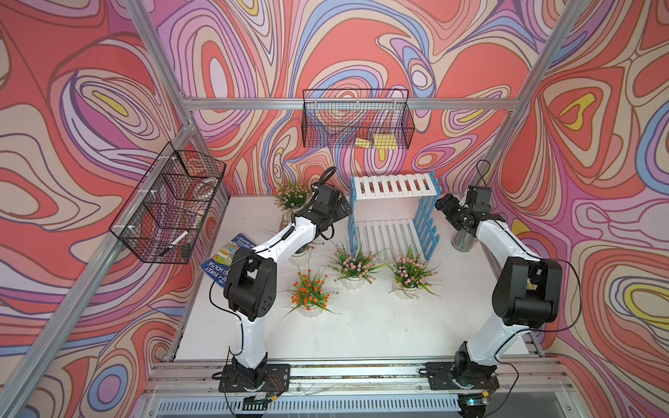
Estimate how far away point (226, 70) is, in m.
0.847
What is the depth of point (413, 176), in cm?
91.2
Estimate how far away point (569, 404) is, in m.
0.711
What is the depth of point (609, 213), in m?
0.632
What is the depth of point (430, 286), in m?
0.800
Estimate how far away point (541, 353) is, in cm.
83.7
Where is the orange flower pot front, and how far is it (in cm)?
(307, 297), 75.0 cm
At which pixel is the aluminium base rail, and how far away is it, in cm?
(546, 387), 73.0 cm
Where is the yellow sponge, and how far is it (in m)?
(379, 143), 0.850 m
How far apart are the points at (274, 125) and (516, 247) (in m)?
0.891
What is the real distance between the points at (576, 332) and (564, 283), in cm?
13.4
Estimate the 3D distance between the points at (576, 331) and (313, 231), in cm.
78.7
